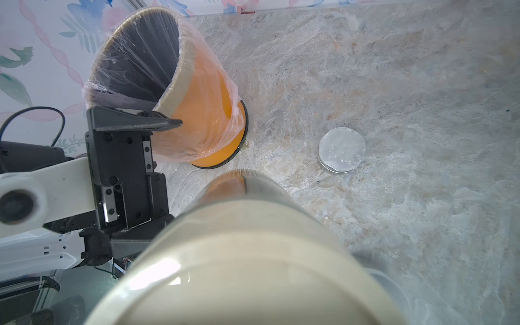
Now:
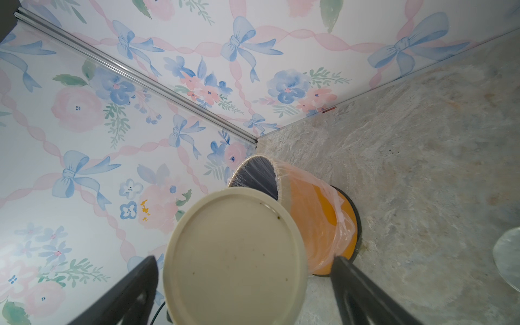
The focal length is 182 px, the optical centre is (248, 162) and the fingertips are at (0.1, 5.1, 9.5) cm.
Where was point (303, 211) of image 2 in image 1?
[203, 89]
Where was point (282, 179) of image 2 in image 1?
[187, 41]
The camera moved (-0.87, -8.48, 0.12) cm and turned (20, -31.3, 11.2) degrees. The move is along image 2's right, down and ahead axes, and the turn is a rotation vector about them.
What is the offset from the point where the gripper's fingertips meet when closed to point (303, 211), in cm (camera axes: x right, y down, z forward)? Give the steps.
Match in image 1: (203, 89)
Lens distortion: small, but non-square pixels can throw off triangulation
Estimated depth ≈ 33.4 cm
Right of the camera ≈ 10.0 cm
Down from the camera ≈ 8.4 cm
From the fingertips = (right, down, depth) − fingertips = (10.0, 8.4, 33.4) − (0.1, 5.1, 9.5) = (9.9, 3.3, 23.9) cm
Would the fingertips close on that exact spot? no
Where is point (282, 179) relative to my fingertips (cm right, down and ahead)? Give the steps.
Match in image 1: (187, 41)
Lens distortion: small, but non-square pixels can throw off triangulation
Estimated depth ≈ 33.4 cm
Right of the camera ≈ 6.2 cm
Down from the camera ≈ 2.8 cm
From the fingertips = (right, down, depth) − fingertips = (6.2, 2.8, 33.4) − (0.1, 5.1, 9.5) = (6.1, -2.3, 23.9) cm
Would the fingertips close on that exact spot? no
